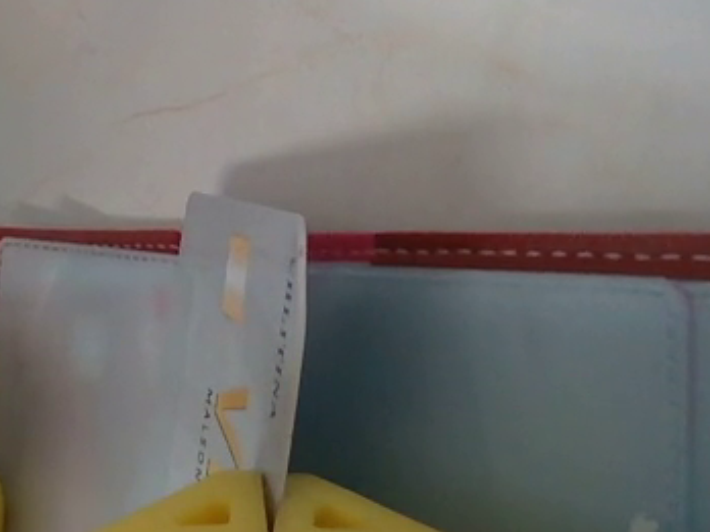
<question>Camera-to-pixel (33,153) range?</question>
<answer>roughly 17.1 cm</answer>
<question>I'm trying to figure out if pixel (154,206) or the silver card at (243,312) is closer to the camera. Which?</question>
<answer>the silver card at (243,312)</answer>
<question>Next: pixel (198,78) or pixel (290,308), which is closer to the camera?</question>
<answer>pixel (290,308)</answer>
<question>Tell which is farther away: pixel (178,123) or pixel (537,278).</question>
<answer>pixel (178,123)</answer>
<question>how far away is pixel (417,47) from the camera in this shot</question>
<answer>roughly 11.5 cm</answer>
